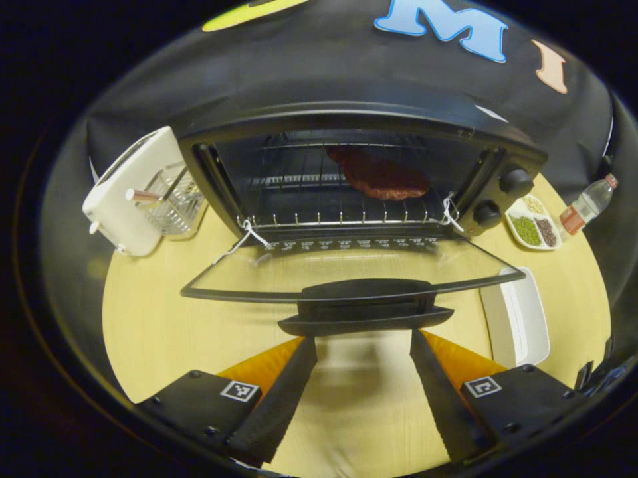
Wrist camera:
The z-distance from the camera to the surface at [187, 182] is 295 mm.
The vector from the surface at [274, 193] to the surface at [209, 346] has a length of 234 mm.
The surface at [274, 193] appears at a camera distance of 269 mm.
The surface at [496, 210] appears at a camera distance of 176 mm.
